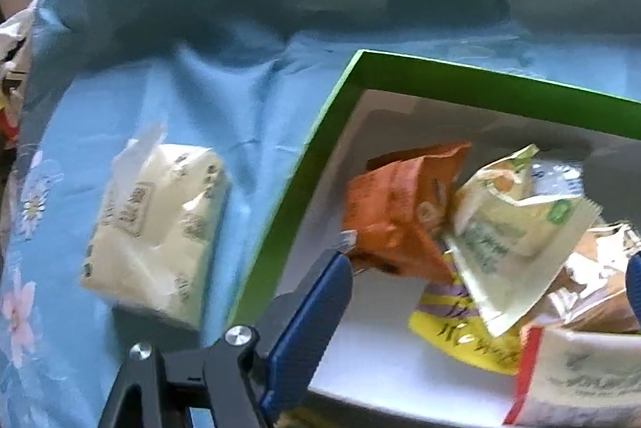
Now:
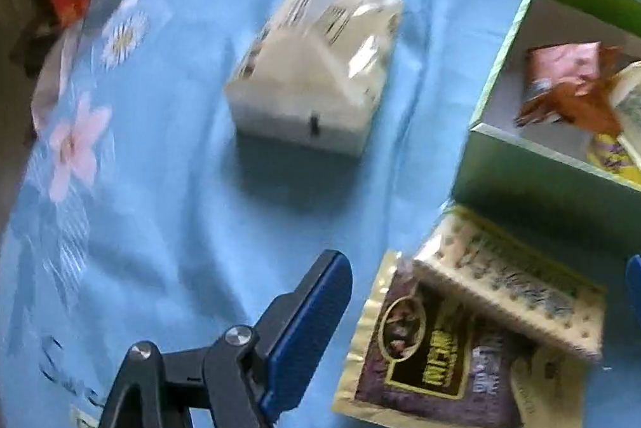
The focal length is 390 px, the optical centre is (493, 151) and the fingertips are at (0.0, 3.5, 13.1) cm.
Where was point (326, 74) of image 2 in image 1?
[133, 276]
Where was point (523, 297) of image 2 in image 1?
out of view
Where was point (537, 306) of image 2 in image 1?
out of view
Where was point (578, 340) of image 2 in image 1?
out of view
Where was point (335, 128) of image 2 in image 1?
[165, 316]
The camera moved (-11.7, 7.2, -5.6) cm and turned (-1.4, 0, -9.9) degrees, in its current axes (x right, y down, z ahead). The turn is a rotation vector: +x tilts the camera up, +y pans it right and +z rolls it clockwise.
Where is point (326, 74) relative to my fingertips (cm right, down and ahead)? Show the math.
Match in image 1: (133, 276)
Lens distortion: too large to triangulate
Depth by eye ≈ 19.5 cm
Right of the camera ≈ -9.1 cm
Down from the camera ≈ -4.2 cm
Offset = (right, down, depth) - fingertips = (-9.1, -4.2, 19.5) - (0.0, 3.5, 13.1) = (-9.1, -7.7, 6.4) cm
Is that point where the fingertips would close? no
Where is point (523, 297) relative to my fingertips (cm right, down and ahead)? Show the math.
Match in image 1: out of view, so can't triangulate
Depth by eye ≈ 17.4 cm
Right of the camera ≈ 1.4 cm
Down from the camera ≈ 6.9 cm
Offset = (right, down, depth) - fingertips = (1.4, 6.9, 17.4) - (0.0, 3.5, 13.1) = (1.4, 3.4, 4.3) cm
Is that point where the fingertips would close? no
